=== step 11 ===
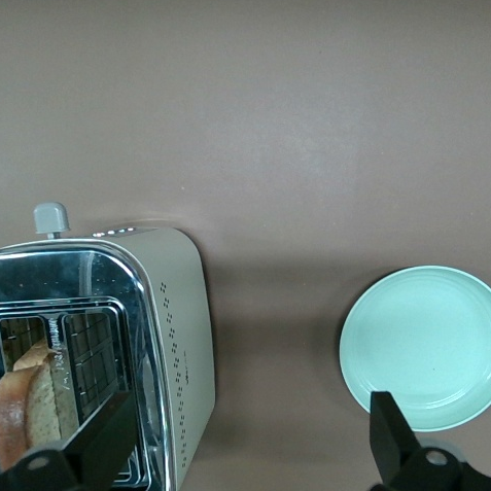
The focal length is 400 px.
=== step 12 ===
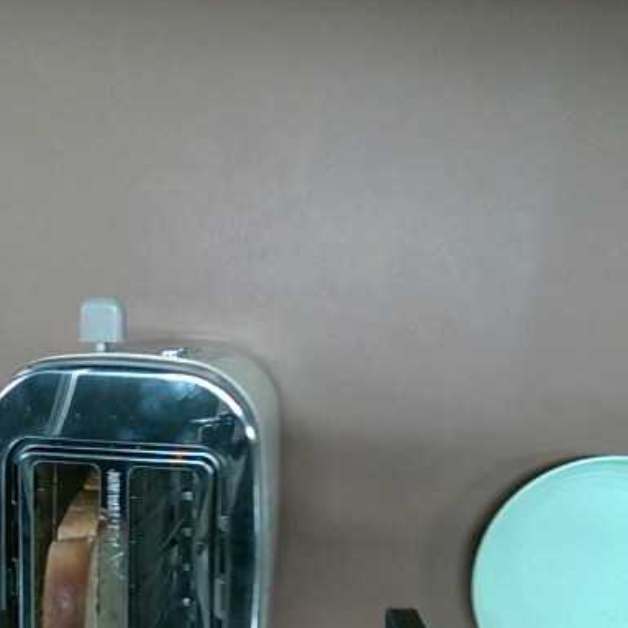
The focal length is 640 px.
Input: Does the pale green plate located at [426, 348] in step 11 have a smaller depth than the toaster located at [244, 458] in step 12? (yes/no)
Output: no
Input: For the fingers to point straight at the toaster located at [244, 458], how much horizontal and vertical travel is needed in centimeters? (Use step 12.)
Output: 1.3 centimetres right, 1.0 centimetres up
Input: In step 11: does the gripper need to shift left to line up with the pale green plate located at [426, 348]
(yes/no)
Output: no
